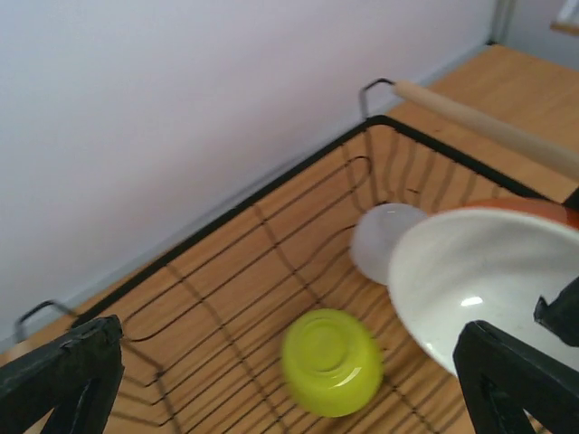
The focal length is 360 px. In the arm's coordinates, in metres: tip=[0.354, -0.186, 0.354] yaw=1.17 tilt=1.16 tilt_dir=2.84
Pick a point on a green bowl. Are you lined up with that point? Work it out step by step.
Green bowl: at (330, 354)
Spot straight below the gripper: below the picture
Gap right in the picture ≈ -0.020 m
Gap up in the picture ≈ 0.084 m
Picture right, in the arm's axes = (cos(yaw), sin(yaw)) = (cos(1.17), sin(1.17)) = (0.390, 0.921)
Picture up, in the arm's axes = (-sin(yaw), cos(yaw)) = (-0.921, 0.390)
Move = gap right × picture right + gap up × picture up = -0.020 × (0.390, 0.921) + 0.084 × (-0.921, 0.390) = (-0.085, 0.014) m
Target = tip + move = (0.354, -0.186) + (-0.085, 0.014) = (0.269, -0.172) m
Distance to move = √((-0.085)² + 0.014²) = 0.086 m
Lined up (within 0.02 m)? 0.086 ≥ 0.02, so no
